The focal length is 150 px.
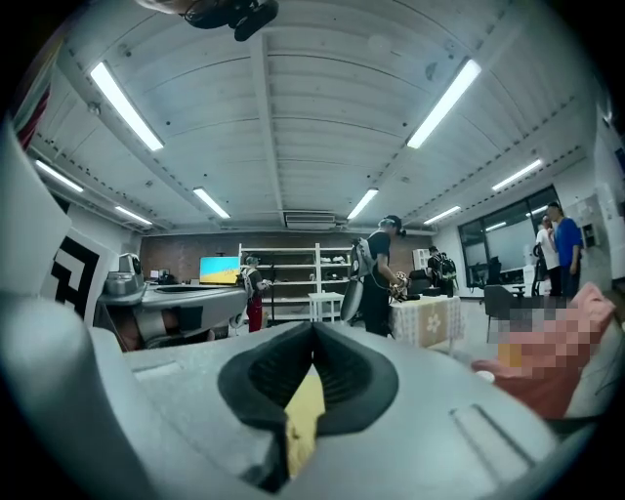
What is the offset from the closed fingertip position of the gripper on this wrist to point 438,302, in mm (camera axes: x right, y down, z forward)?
(1317, 455, 1100)

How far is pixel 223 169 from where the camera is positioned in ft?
7.339

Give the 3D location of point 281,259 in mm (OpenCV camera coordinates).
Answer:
(-902, 196, 4423)

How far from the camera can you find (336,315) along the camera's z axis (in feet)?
12.709

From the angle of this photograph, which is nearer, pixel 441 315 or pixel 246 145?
pixel 441 315

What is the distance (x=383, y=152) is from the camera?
2.030 metres

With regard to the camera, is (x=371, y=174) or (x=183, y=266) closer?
(x=371, y=174)

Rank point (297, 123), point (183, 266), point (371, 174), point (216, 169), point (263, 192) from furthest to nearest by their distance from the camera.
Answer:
point (183, 266) → point (263, 192) → point (371, 174) → point (216, 169) → point (297, 123)

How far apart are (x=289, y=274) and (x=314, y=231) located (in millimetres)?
1689

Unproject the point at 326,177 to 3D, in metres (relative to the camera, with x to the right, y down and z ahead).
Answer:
(0.295, -1.482, 2.708)

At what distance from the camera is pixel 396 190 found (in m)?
3.122

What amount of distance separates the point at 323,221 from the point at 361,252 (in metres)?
2.916

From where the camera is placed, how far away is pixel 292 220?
13.401 feet

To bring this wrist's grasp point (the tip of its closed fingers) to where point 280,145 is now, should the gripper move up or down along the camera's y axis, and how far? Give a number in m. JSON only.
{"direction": "up", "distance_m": 1.664}

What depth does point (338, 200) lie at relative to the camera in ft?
11.827

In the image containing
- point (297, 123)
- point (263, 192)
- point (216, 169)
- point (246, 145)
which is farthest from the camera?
point (263, 192)

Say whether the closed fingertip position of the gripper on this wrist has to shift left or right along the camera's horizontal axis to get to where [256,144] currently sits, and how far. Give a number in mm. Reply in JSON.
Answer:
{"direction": "left", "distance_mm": 812}

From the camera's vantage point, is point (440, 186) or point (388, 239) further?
point (440, 186)

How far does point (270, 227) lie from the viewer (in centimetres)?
483.1

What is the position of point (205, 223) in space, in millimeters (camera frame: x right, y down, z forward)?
(-3654, -1027, 4432)

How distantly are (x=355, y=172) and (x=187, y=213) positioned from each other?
4689mm

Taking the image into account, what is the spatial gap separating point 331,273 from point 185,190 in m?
4.313

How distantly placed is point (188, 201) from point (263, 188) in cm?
187.2

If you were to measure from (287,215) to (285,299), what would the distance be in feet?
7.699

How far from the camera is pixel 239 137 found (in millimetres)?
1663

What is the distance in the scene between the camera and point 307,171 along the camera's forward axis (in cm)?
252.8

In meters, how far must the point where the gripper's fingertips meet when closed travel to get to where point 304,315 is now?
4.234
